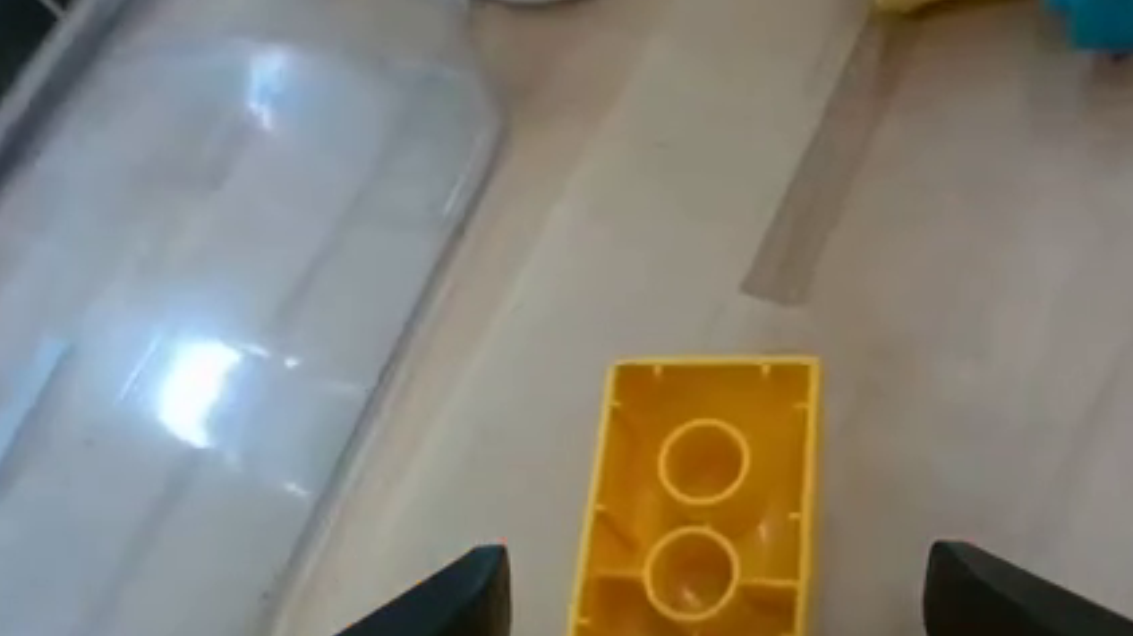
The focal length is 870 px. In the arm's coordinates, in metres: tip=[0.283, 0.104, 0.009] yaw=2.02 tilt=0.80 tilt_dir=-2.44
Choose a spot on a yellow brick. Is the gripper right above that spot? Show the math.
Yellow brick: at (685, 618)
Spot straight below the gripper: (732, 589)
Error right in the image ≈ -0.006 m
Error up in the image ≈ -0.004 m
Image right, in the arm's axes = (cos(yaw), sin(yaw)) = (cos(2.02), sin(2.02)) = (-0.434, 0.901)
Image up, in the arm's axes = (-sin(yaw), cos(yaw)) = (-0.901, -0.434)
Move = error right × image right + error up × image up = -0.006 × (-0.434, 0.901) + (-0.004) × (-0.901, -0.434) = (0.006, -0.004) m
New position = tip + move = (0.283, 0.104) + (0.006, -0.004) = (0.289, 0.100) m
Length of the move = √(0.006² + (-0.004)²) = 0.007 m
Lined up (within 0.02 m)? 0.007 < 0.02, so yes
